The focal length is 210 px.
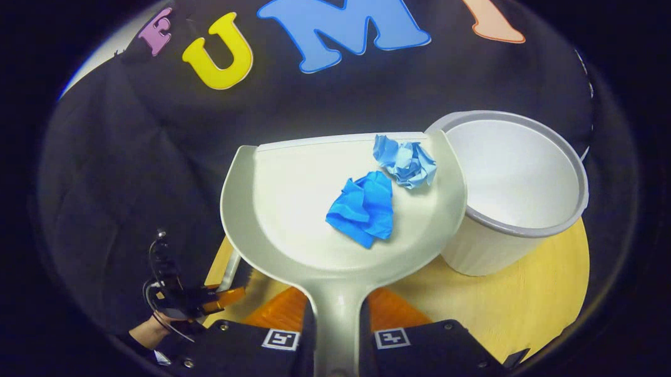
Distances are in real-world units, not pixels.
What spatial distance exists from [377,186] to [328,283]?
0.096 metres

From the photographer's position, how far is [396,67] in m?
0.384

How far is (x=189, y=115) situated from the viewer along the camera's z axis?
20.70 inches

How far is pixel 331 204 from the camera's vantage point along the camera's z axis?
0.172 meters

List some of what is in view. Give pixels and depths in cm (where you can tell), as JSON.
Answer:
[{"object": "grey dustpan", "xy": [311, 214], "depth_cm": 17.1}, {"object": "white garbage bin", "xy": [518, 184]}]

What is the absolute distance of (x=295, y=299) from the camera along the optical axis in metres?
0.105

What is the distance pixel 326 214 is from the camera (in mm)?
169

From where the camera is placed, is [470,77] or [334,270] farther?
[470,77]

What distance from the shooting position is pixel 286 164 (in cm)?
19.1

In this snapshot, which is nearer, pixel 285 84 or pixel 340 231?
pixel 340 231

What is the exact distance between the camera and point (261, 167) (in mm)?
195

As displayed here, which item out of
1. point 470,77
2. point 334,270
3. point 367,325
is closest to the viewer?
point 367,325

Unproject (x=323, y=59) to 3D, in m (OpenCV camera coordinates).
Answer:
(-0.029, -0.355, 0.388)

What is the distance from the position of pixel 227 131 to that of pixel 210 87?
190mm

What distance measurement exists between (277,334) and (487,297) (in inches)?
15.61

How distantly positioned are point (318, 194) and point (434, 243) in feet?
0.352

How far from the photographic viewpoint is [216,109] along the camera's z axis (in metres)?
0.517

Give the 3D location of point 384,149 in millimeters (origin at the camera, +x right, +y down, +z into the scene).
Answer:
(43, -39, 172)
